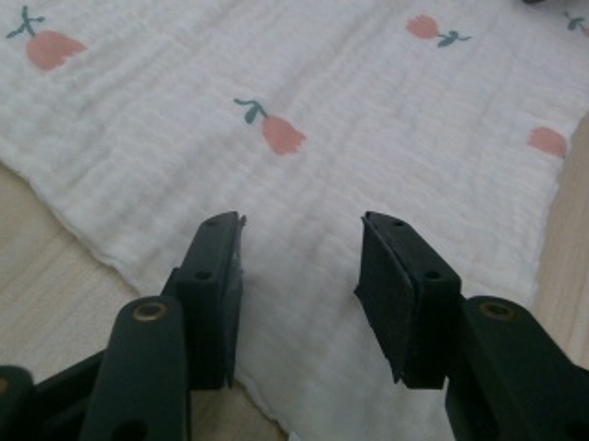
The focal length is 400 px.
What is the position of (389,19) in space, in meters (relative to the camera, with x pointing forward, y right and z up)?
(0.177, 0.041, 0.088)

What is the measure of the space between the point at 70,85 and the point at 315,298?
0.338ft

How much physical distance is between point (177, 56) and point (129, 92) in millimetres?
25

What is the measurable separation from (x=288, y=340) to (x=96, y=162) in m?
0.076

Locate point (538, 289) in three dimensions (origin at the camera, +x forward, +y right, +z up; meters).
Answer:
(0.134, 0.078, -0.022)

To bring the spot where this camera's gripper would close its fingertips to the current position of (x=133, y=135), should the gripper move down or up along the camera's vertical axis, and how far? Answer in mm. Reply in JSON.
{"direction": "up", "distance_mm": 33}

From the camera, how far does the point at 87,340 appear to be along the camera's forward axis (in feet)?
0.303

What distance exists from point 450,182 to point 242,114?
0.252 feet

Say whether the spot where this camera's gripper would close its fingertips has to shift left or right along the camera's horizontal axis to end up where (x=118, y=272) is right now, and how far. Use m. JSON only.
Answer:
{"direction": "left", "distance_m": 0.048}

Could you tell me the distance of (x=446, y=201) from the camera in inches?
5.55

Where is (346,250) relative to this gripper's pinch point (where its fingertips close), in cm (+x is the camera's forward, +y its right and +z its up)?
(0.9, 1.4, -0.3)

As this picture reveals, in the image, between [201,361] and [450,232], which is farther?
[450,232]

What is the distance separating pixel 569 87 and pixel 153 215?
19.2 cm

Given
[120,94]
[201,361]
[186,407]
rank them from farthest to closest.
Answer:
[120,94]
[201,361]
[186,407]

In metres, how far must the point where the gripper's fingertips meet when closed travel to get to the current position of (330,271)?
0.013

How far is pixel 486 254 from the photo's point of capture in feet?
0.443

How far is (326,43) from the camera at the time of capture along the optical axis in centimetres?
16.3

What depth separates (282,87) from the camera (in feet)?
0.480

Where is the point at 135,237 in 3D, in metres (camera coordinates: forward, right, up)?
(0.107, -0.044, -0.005)

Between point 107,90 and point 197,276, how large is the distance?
0.088 metres

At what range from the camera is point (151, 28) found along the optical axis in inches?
5.64

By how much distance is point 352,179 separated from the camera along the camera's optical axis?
0.135 m

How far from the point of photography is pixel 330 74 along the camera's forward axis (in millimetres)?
155

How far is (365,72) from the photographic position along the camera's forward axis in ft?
0.526

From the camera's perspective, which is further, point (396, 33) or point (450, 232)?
point (396, 33)

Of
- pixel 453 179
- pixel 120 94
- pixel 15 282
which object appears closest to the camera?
pixel 15 282

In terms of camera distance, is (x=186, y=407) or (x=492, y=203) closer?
(x=186, y=407)
